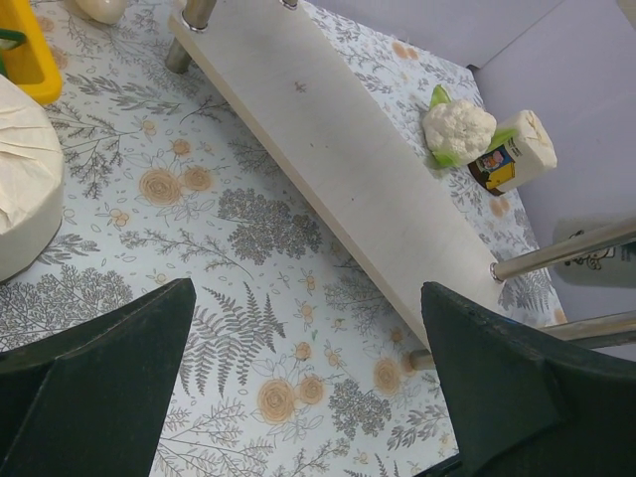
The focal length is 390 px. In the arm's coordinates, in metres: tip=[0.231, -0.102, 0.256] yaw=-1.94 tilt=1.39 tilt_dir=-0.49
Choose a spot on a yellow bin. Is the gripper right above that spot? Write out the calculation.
Yellow bin: pixel (30, 64)
Going straight down, the gripper lands at: (153, 370)
Error right in the picture ≈ -0.150 m
Error up in the picture ≈ 0.214 m
Picture right, in the arm's axes = (cos(yaw), sin(yaw)) = (cos(-1.94), sin(-1.94)) = (-0.361, -0.933)
Picture up, in the arm's axes = (-sin(yaw), cos(yaw)) = (0.933, -0.361)
Move = error right × picture right + error up × picture up = -0.150 × (-0.361, -0.933) + 0.214 × (0.933, -0.361) = (0.254, 0.063) m
Target = tip + move = (0.231, -0.102) + (0.254, 0.063) = (0.485, -0.039) m
Length of the move = √(0.254² + 0.063²) = 0.262 m
Lined up (within 0.02 m)? 0.262 ≥ 0.02, so no
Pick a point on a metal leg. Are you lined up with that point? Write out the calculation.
Metal leg: pixel (612, 330)
Going straight down, the gripper lands at: (153, 370)
Error right in the picture ≈ 0.301 m
Error up in the picture ≈ 0.029 m
Picture right, in the arm's axes = (cos(yaw), sin(yaw)) = (cos(-1.94), sin(-1.94)) = (-0.361, -0.933)
Picture up, in the arm's axes = (-sin(yaw), cos(yaw)) = (0.933, -0.361)
Move = error right × picture right + error up × picture up = 0.301 × (-0.361, -0.933) + 0.029 × (0.933, -0.361) = (-0.082, -0.291) m
Target = tip + move = (0.231, -0.102) + (-0.082, -0.291) = (0.149, -0.393) m
Length of the move = √((-0.082)² + (-0.291)²) = 0.302 m
Lined up (within 0.02 m)? 0.302 ≥ 0.02, so no
